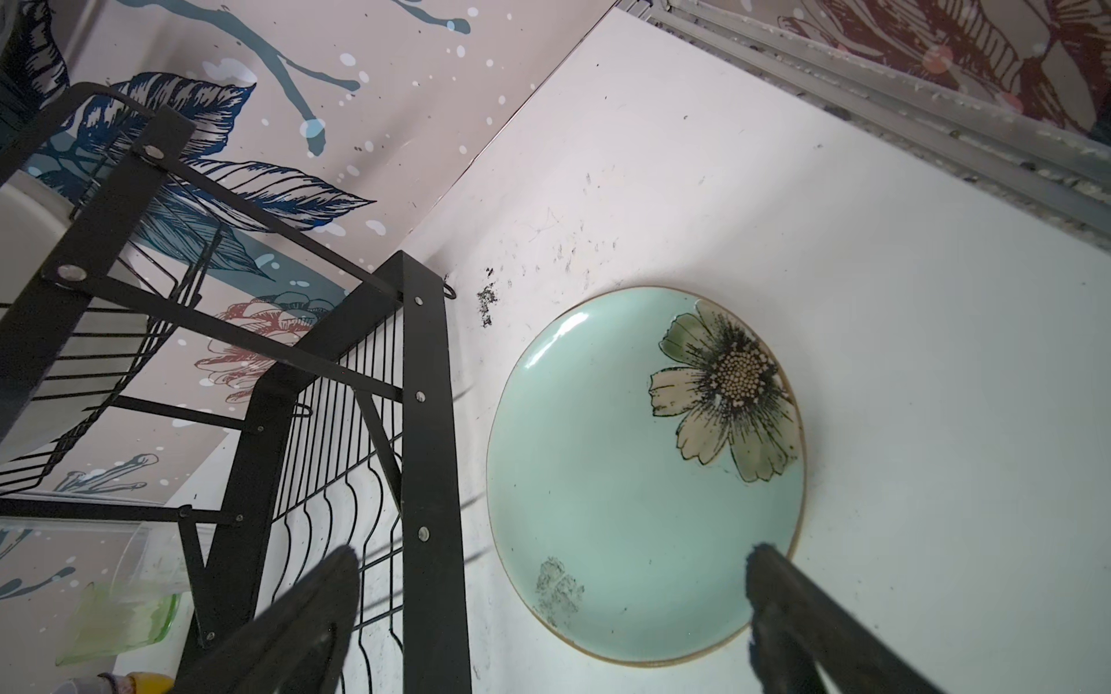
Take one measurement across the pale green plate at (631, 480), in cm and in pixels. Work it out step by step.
True size ≈ 19.0 cm
Edge pixels: (487, 476), (806, 476)
Apparent size = 806 − 487 = 319 px
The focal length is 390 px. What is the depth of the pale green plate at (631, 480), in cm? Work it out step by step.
Distance from the camera = focal length × true size ÷ apparent size = 390 × 19.0 ÷ 319 = 23.2 cm
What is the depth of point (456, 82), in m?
0.484
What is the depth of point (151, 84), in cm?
39.9
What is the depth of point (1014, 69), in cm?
21.6
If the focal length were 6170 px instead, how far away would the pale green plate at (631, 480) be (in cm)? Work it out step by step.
Distance from the camera = focal length × true size ÷ apparent size = 6170 × 19.0 ÷ 319 = 367.5 cm
